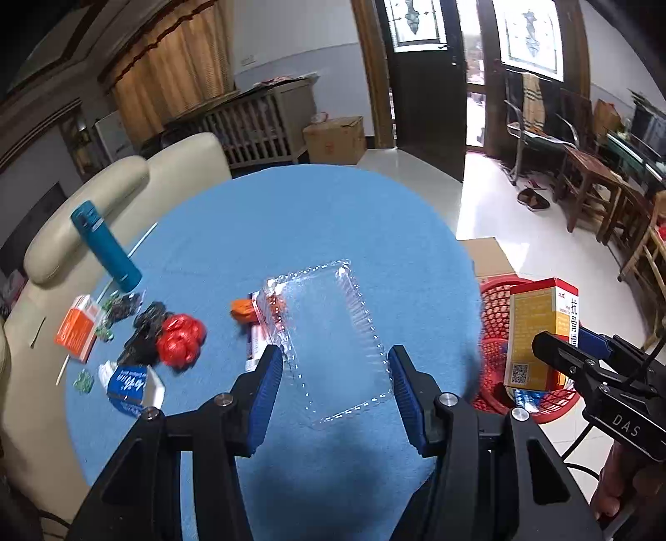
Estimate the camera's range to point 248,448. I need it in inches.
2.5 in

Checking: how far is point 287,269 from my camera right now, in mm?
378 mm

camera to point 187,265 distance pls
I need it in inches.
17.5 in

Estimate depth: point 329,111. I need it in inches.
83.2 in

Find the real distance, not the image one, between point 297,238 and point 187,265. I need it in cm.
22.9 cm

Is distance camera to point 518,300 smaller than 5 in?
no

